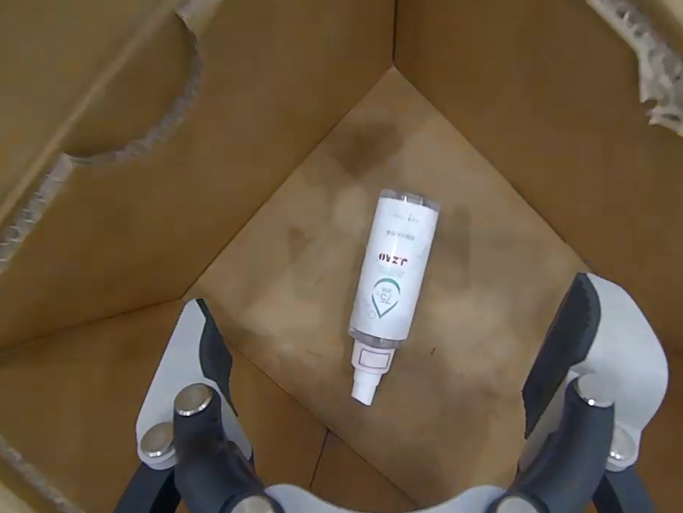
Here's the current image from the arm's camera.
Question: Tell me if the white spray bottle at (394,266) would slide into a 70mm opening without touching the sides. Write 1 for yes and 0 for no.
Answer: 1

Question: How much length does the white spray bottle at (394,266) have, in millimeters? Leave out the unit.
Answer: 137

